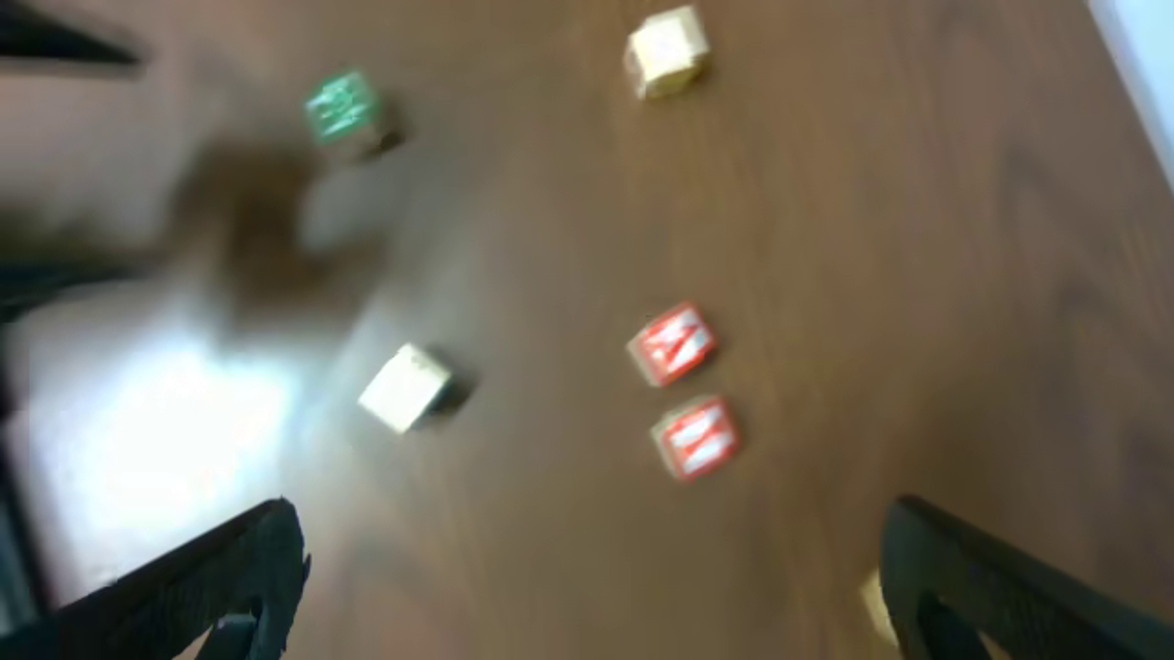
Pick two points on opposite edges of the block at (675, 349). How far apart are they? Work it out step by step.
Actual size ≈ 3.4 cm
Opposite edges: (655, 319), (689, 371)
Size in pixels = √((689 − 655)² + (371 − 319)²) = 62 px
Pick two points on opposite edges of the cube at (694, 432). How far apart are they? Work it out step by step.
Actual size ≈ 3.6 cm
Opposite edges: (683, 410), (712, 469)
Size in pixels = √((712 − 683)² + (469 − 410)²) = 66 px
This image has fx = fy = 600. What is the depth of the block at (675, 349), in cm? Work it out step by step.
Depth = focal length × actual size ÷ size in pixels = 600 × 3.4 ÷ 62 = 32.9 cm
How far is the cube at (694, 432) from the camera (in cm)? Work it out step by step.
Depth = focal length × actual size ÷ size in pixels = 600 × 3.6 ÷ 66 = 32.7 cm
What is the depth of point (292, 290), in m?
0.348
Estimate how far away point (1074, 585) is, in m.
0.065
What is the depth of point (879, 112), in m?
0.383
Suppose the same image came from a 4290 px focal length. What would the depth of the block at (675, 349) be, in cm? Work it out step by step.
Depth = focal length × actual size ÷ size in pixels = 4290 × 3.4 ÷ 62 = 235.3 cm
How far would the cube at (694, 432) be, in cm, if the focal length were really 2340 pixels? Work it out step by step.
Depth = focal length × actual size ÷ size in pixels = 2340 × 3.6 ÷ 66 = 127.6 cm
